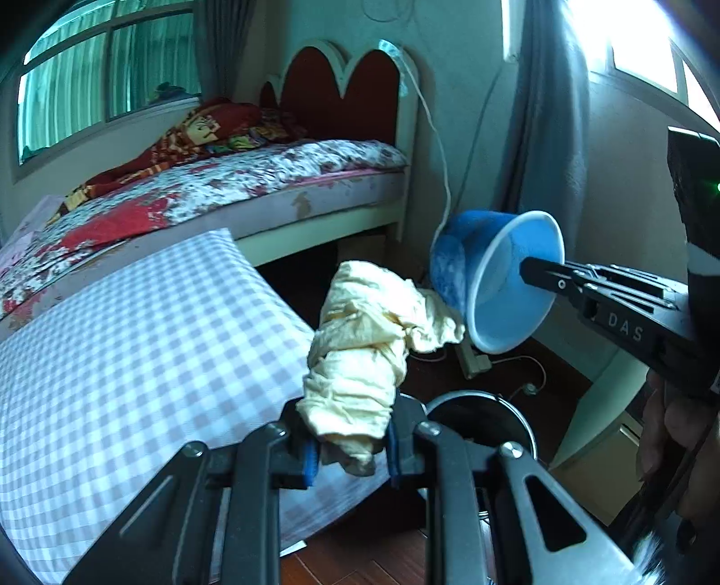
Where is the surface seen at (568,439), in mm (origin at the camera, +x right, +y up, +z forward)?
(608, -374, 523)

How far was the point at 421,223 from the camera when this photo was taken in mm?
1002

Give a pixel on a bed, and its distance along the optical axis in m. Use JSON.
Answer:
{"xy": [269, 179], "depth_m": 0.627}

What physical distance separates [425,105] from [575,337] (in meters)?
0.869

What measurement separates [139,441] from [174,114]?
6.813ft

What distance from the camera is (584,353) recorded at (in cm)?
63.6

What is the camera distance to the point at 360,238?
3.293ft

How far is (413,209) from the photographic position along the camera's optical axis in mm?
1001

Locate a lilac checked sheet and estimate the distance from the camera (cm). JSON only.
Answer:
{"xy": [134, 360], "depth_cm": 24.8}

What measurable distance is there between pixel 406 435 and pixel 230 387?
0.675ft

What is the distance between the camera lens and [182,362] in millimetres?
252

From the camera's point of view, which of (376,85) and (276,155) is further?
(376,85)

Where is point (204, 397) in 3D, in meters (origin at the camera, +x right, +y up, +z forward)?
(-0.137, -0.085, 0.221)

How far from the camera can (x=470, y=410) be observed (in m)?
0.476

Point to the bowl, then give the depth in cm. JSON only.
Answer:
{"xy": [508, 283], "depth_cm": 16.9}

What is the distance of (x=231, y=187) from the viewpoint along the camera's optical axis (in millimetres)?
576

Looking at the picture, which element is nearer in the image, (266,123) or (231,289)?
(231,289)

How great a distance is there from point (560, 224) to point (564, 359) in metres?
0.497

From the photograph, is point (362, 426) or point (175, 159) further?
point (175, 159)

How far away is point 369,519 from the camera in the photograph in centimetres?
46.1
